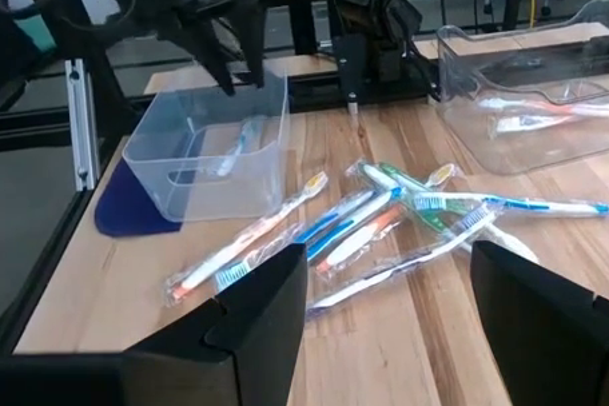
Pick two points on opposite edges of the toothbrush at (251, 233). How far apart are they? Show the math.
Real span ≈ 18.5 cm
Opposite edges: (170, 296), (326, 177)
Apparent span = sqrt((326 - 170)^2 + (296 - 177)^2) = 196 px
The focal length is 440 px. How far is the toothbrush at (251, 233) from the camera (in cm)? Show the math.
Distance = focal length * real span / apparent span = 440 * 18.5 / 196 = 41.5 cm
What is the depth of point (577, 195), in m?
0.42
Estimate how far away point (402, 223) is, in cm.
41.1
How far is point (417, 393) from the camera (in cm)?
28.8
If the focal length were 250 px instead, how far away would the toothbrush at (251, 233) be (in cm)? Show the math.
Distance = focal length * real span / apparent span = 250 * 18.5 / 196 = 23.6 cm
